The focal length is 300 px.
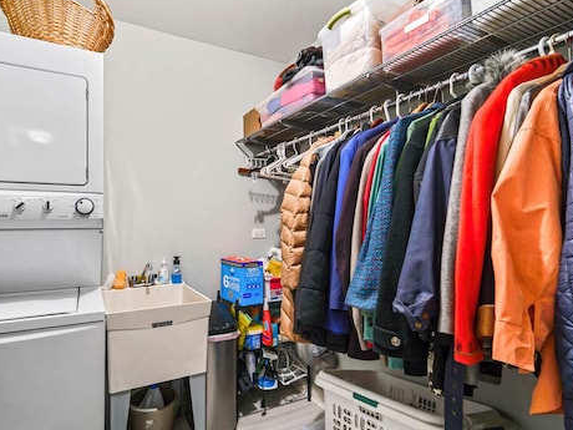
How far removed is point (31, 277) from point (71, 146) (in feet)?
1.99

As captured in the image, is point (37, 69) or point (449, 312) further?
point (37, 69)

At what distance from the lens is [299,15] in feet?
7.03

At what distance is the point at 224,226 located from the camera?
7.78 feet

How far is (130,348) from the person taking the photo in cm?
131

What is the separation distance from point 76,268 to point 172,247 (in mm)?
863

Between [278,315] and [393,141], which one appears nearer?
[393,141]

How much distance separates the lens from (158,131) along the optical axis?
209 cm

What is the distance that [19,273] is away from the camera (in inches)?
44.1

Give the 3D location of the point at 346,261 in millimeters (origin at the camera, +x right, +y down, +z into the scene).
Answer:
(198, 163, 1075)

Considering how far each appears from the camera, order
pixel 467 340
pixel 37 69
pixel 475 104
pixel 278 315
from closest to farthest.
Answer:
1. pixel 467 340
2. pixel 475 104
3. pixel 37 69
4. pixel 278 315

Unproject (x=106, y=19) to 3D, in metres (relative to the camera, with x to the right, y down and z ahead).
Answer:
(-0.86, -0.93, 1.34)

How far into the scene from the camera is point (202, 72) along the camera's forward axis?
2311 mm

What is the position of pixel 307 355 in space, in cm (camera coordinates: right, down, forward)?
(11, 85, 179)

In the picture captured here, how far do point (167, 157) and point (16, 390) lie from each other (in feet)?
5.33

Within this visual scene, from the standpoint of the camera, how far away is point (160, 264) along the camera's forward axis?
6.71ft

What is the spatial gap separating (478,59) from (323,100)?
67 centimetres

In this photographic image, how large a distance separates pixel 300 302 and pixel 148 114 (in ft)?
5.81

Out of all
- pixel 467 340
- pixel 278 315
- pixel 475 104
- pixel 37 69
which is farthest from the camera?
pixel 278 315

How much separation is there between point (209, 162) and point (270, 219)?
74cm

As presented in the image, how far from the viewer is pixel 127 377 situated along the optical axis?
1.31 metres

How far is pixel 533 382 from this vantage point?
4.16 ft
